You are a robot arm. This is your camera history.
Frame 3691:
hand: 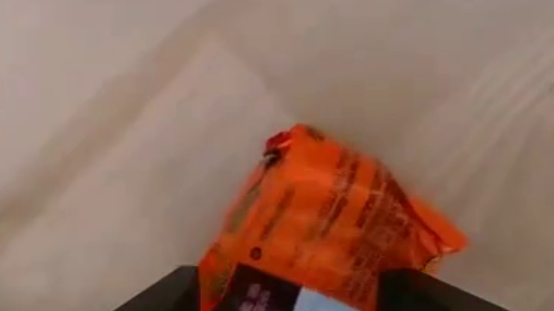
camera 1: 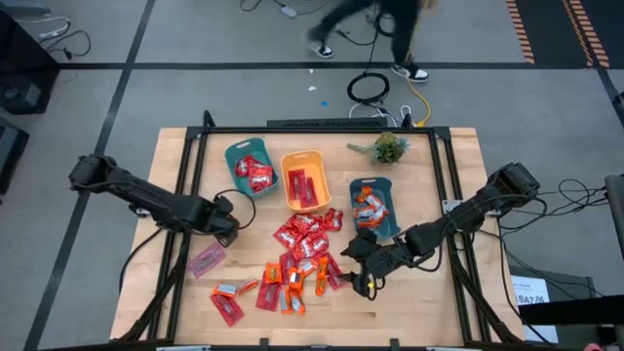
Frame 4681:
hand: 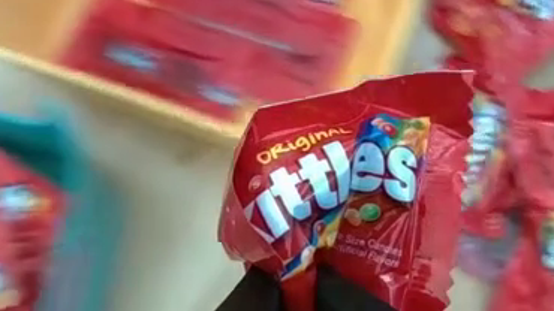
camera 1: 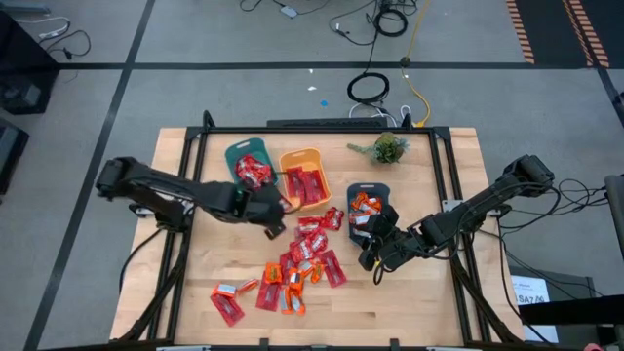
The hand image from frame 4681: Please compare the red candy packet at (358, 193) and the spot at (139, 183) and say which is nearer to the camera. The red candy packet at (358, 193)
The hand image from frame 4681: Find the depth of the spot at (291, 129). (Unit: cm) Approx. 9.9 centimeters
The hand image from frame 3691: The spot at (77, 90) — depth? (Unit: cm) Approx. 11.8 centimeters
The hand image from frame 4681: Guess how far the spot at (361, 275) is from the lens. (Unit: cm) Approx. 10.2 centimeters
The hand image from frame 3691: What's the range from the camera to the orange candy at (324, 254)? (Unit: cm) Approx. 9.7 centimeters
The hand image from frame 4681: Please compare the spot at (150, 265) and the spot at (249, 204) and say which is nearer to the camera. The spot at (249, 204)
